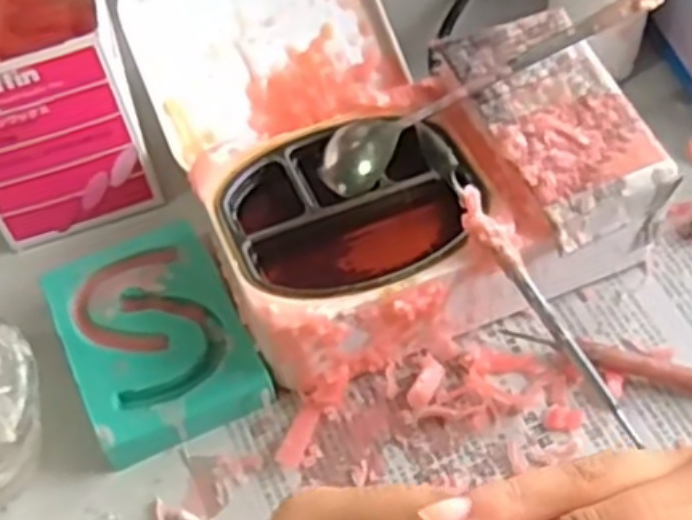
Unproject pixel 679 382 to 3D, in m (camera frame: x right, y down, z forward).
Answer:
(0.146, 0.054, 0.386)

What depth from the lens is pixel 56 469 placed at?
0.386 meters

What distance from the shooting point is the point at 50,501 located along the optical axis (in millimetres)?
379

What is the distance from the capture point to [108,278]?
427 mm

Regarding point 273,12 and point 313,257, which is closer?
point 313,257

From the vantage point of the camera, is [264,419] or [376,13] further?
[376,13]

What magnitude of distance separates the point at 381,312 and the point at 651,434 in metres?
0.127

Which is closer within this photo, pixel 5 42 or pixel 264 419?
pixel 264 419

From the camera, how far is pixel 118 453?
37.4 centimetres

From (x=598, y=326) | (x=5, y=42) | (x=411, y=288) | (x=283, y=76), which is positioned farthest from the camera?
(x=5, y=42)

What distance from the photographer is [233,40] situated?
0.473 metres

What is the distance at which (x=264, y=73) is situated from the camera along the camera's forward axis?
47.1cm

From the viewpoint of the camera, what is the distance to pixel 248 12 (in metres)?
0.478

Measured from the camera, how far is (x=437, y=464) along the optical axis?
37.4cm

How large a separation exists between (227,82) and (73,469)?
0.663 ft

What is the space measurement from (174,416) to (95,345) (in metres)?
0.051

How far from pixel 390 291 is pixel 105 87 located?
0.531ft

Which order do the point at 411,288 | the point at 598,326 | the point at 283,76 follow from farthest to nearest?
the point at 283,76, the point at 598,326, the point at 411,288

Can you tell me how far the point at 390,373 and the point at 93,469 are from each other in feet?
0.438

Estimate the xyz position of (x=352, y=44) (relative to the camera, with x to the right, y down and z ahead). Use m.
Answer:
(0.004, -0.109, 0.479)

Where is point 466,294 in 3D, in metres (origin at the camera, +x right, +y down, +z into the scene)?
(0.053, 0.015, 0.394)

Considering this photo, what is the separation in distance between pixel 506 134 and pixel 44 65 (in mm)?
199

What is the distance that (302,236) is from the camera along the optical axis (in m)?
0.405
